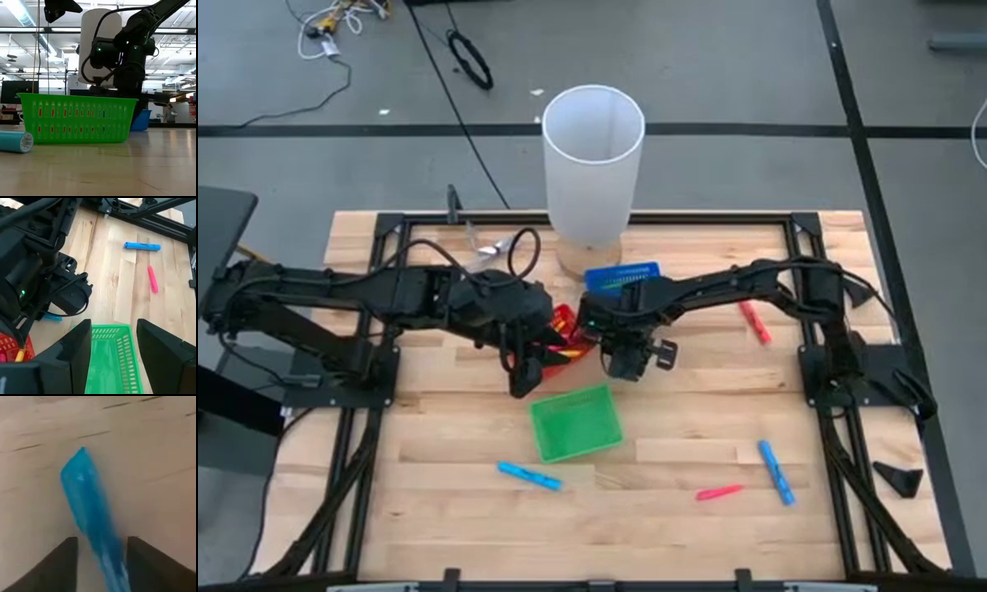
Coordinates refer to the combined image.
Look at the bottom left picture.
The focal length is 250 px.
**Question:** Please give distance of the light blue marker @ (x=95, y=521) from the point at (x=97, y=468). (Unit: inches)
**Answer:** 0.8 inches

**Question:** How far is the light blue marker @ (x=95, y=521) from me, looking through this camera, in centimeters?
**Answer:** 10.1 centimeters

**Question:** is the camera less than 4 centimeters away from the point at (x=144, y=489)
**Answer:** no

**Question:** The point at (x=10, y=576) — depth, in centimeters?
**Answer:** 10.4 centimeters

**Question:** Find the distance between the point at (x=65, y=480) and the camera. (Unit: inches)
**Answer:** 3.9 inches

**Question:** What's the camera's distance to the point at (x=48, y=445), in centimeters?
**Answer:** 9.8 centimeters

